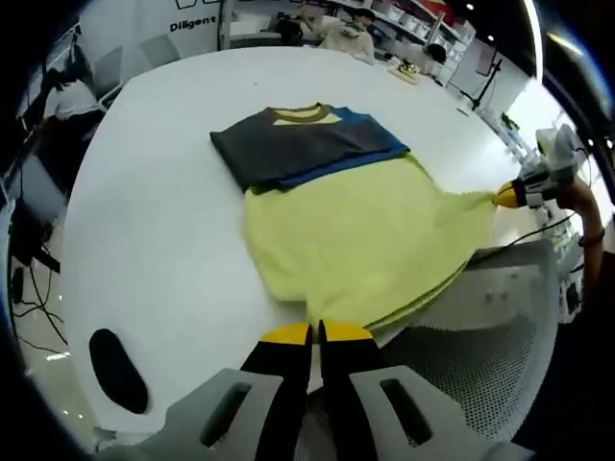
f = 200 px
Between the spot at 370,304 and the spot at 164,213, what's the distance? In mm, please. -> Straight line: 269 millimeters.
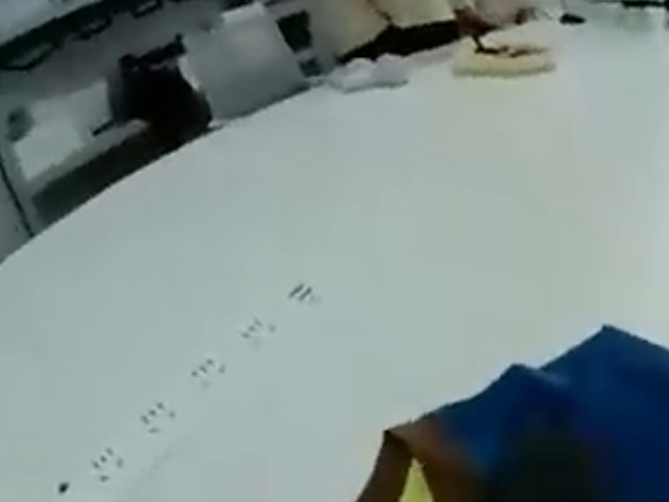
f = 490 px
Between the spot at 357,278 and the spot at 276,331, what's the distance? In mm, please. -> Straight line: 66 millimeters.
